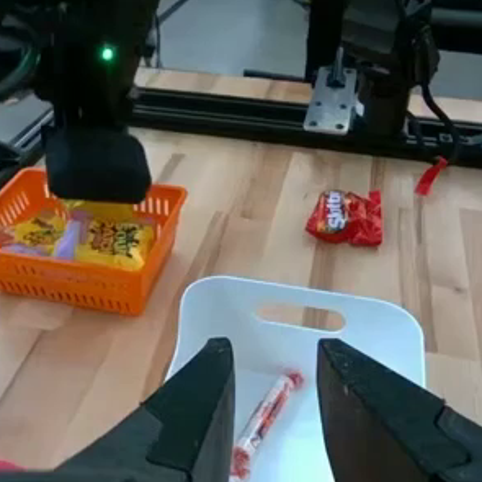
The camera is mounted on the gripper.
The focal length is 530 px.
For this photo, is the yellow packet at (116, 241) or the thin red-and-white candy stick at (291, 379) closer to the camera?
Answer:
The thin red-and-white candy stick.
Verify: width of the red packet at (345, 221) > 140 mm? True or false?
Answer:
False.
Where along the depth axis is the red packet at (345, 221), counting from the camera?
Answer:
Roughly 471 mm.
